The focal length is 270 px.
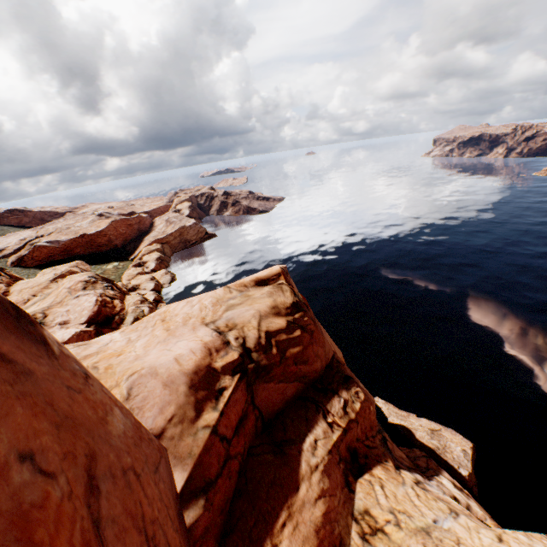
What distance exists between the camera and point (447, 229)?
235 ft

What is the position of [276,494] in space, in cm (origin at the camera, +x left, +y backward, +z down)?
(-12, -1075, 868)

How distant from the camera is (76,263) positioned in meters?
68.9

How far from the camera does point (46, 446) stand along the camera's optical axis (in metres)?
2.72

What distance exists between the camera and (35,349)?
4004mm

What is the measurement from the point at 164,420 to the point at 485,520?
15.8 meters

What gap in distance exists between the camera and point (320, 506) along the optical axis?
35.7ft

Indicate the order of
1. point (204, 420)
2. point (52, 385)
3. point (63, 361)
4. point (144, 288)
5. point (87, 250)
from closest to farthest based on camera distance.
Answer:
point (52, 385)
point (63, 361)
point (204, 420)
point (144, 288)
point (87, 250)

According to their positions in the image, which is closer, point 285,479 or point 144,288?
point 285,479

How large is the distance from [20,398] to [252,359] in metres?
11.3

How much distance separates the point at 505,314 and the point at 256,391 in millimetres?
44639

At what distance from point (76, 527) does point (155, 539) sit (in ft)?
7.32

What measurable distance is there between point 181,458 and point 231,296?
9503mm

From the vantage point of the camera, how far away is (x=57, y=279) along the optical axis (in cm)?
5878

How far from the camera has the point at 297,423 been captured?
44.1 feet

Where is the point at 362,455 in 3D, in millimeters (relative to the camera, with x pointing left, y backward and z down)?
(-4447, -13617, 9085)

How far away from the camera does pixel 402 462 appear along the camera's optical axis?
1476cm

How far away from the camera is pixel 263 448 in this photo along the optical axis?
1205 cm

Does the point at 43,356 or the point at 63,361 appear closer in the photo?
the point at 43,356

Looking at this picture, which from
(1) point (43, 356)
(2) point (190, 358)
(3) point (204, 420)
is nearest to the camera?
(1) point (43, 356)

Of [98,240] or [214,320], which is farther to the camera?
[98,240]

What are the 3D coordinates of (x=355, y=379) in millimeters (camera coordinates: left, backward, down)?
(-5283, -17703, 6888)

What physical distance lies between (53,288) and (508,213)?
4486 inches
